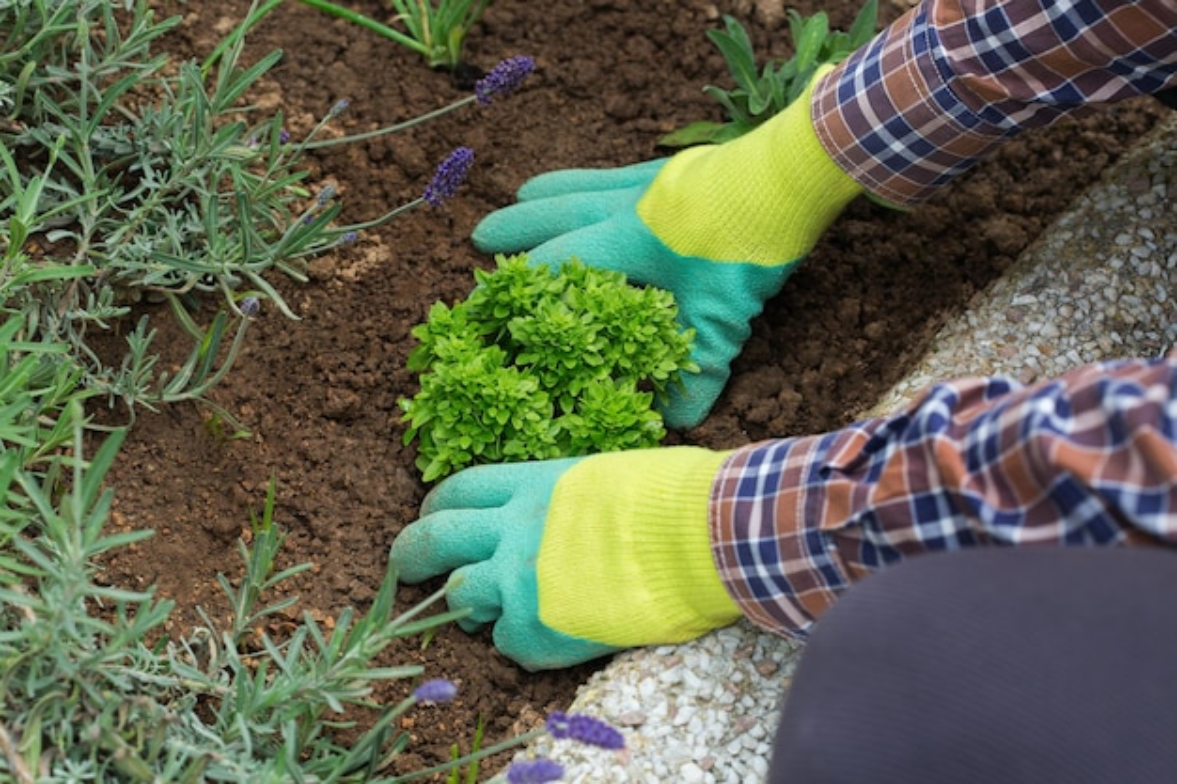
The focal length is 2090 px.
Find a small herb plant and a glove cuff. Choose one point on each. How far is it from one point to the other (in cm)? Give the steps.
Small herb plant: pixel (544, 367), depth ~ 114.9 cm
Glove cuff: pixel (751, 192), depth ~ 116.8 cm
Gap across the image ~ 15.2 cm
Depth gap = 116.8 - 114.9 = 1.9 cm
Total distance = sqrt(gap across the image**2 + depth gap**2) = sqrt(15.2**2 + 1.9**2) = 15.3 cm
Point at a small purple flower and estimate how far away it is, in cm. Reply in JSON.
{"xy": [585, 730], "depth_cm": 90.9}
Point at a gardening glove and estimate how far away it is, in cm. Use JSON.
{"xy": [692, 234], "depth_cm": 118.1}
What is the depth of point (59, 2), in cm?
115.2
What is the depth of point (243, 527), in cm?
112.2
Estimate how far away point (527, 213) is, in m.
1.23
